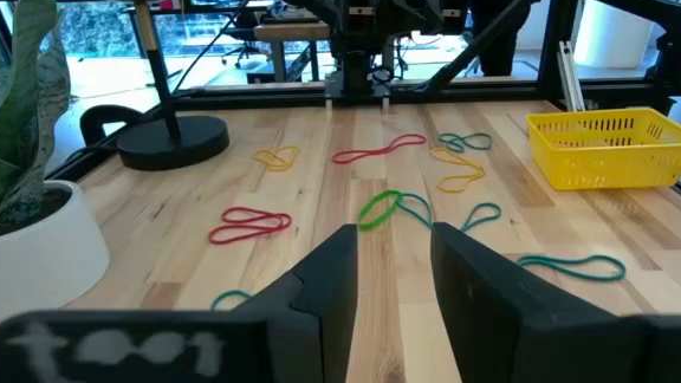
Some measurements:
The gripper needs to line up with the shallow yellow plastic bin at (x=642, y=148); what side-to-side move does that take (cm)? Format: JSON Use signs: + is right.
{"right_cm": 27.6}
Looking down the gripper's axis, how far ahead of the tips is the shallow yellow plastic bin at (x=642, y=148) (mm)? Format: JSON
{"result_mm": 280}
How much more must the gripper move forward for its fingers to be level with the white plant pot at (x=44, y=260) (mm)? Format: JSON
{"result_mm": 148}
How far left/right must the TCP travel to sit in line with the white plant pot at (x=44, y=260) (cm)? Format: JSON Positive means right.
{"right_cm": -25.1}
